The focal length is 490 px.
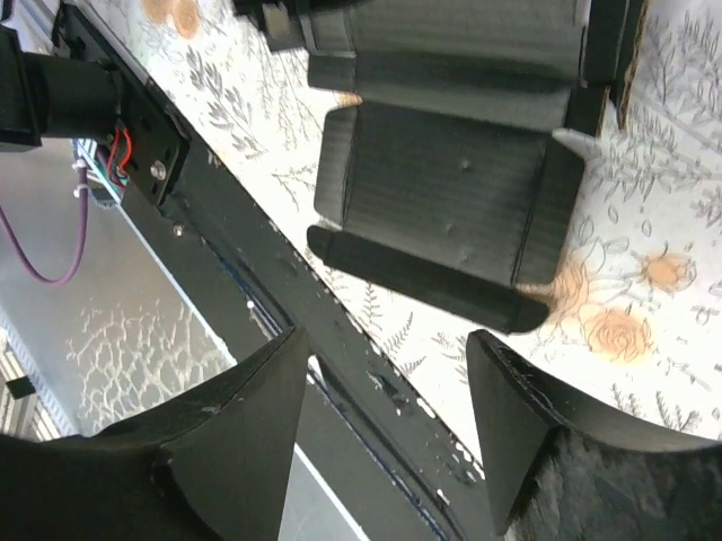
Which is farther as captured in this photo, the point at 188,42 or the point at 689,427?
the point at 188,42

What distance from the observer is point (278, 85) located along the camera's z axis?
0.324m

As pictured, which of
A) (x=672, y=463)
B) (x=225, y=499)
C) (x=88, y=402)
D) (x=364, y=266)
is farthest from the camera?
(x=88, y=402)

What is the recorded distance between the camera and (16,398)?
0.694 metres

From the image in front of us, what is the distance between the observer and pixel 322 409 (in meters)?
0.353

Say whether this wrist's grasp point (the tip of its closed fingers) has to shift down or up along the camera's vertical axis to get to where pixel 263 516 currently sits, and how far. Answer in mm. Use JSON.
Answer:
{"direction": "down", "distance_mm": 31}

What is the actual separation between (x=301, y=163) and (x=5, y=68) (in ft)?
0.686

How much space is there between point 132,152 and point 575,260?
14.40 inches

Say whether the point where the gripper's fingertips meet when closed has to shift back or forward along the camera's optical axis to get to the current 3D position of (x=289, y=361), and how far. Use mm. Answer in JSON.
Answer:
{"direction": "back", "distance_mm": 25}

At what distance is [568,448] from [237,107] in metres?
0.339

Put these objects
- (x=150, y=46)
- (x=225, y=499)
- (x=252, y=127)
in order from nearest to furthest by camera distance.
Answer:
(x=225, y=499)
(x=252, y=127)
(x=150, y=46)

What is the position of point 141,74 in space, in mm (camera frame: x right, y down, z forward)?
(-179, -160, 410)

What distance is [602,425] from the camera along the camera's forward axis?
0.233 ft

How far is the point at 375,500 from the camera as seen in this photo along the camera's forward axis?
0.340m

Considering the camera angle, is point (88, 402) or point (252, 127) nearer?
point (252, 127)

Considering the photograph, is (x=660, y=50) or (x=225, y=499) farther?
(x=660, y=50)

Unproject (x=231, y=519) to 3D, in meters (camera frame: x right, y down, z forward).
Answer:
(-0.021, 0.041, 0.081)

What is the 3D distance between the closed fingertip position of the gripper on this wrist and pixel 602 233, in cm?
13.4

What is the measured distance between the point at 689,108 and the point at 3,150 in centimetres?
43.7

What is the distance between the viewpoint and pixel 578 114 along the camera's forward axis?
0.712 ft

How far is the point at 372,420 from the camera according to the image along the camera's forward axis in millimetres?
334

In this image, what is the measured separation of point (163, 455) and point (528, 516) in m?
0.062

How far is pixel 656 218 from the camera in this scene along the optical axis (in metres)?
0.208

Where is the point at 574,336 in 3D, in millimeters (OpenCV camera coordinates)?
(108, 33, 239)

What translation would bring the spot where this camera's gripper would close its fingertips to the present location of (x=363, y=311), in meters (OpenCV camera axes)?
(-0.006, 0.007, 0.168)

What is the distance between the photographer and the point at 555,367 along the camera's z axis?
24.8cm

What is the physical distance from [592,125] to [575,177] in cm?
2.4
